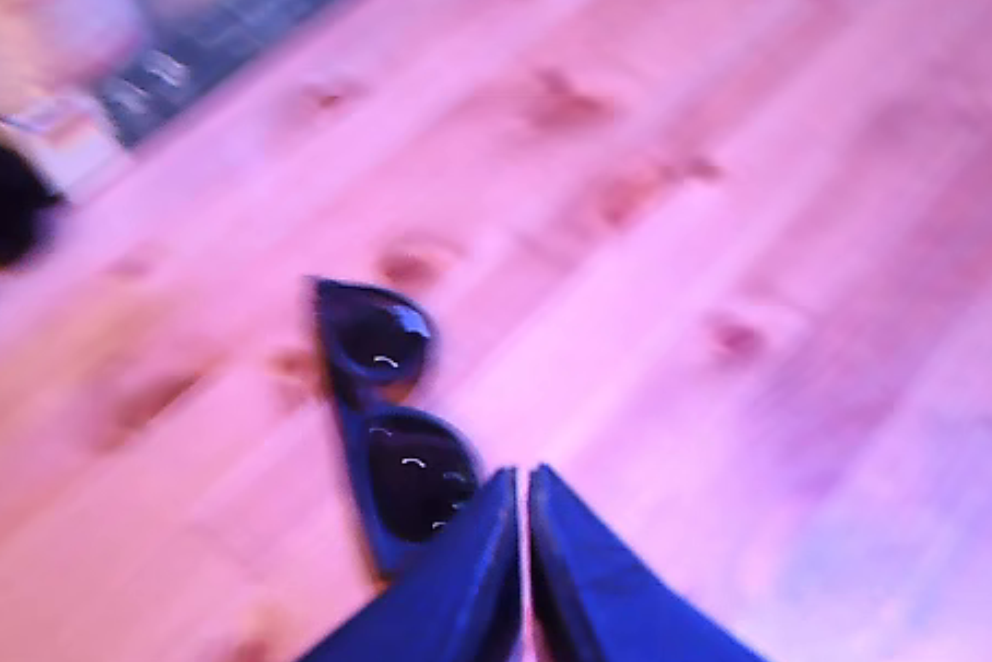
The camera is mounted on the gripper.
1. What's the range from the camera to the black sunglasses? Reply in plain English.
It's about 14.4 inches away.
